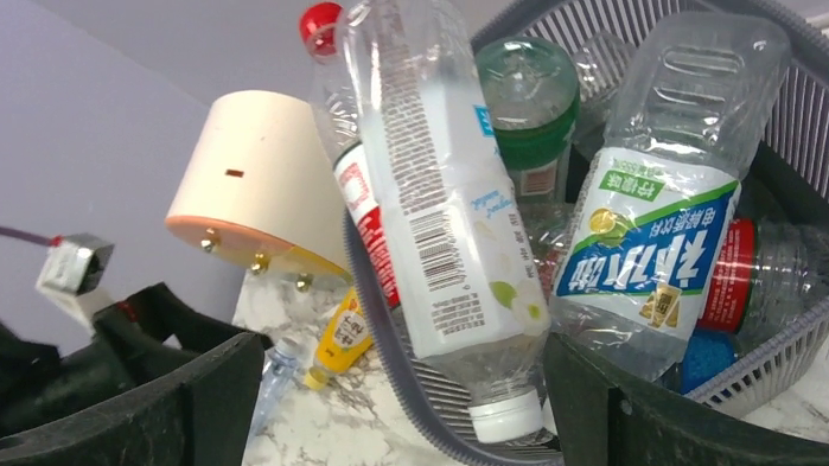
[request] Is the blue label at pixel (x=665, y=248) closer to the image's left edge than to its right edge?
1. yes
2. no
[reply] 2
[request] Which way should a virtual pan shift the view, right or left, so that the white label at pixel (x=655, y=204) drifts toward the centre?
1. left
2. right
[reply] 2
